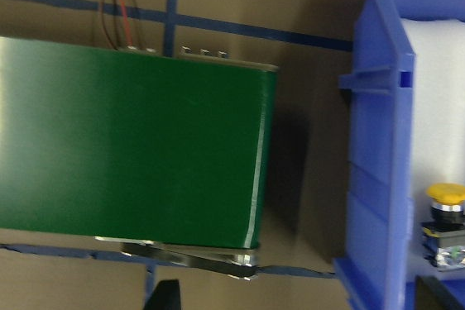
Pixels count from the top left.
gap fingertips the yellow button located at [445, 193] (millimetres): 260
